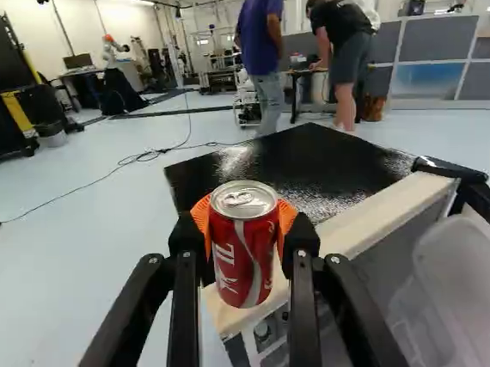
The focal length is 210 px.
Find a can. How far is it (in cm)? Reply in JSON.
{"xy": [242, 205], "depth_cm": 16.4}
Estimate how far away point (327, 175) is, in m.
0.399
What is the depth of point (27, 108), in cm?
336.4
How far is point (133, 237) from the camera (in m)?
1.389
